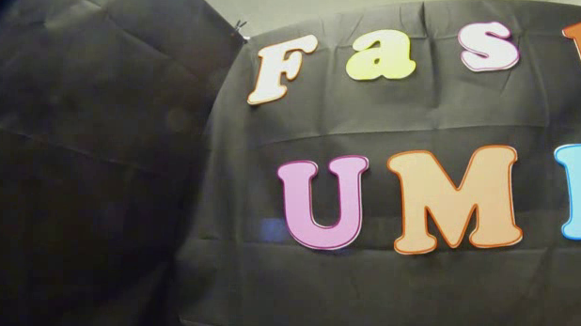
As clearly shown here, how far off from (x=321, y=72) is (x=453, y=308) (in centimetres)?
91.3

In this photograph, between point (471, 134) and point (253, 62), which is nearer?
point (471, 134)

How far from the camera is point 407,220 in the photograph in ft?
2.242

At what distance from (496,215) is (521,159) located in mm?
175

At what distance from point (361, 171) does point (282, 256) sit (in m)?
0.366

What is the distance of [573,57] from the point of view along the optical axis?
1.701 feet

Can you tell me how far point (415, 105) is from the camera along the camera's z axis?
2.498 feet

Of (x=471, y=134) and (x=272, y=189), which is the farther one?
(x=272, y=189)

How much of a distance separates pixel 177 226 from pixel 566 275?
118.5cm

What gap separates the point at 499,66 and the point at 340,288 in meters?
0.840

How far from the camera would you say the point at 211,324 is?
86.4 cm

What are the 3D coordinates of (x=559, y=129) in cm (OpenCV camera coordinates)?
(65.6, -13.3, 52.2)

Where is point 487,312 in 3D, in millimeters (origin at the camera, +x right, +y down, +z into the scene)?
(460, 411, 518)

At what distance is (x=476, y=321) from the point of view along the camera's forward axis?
52.6cm

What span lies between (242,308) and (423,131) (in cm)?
82.5

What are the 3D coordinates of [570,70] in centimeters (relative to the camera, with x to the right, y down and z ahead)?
(72.7, -34.6, 52.0)

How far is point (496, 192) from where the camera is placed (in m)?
0.581

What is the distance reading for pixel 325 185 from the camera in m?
0.840

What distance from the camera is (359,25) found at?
38.33 inches

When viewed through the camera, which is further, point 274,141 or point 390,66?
point 274,141

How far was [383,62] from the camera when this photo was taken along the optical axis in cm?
86.4
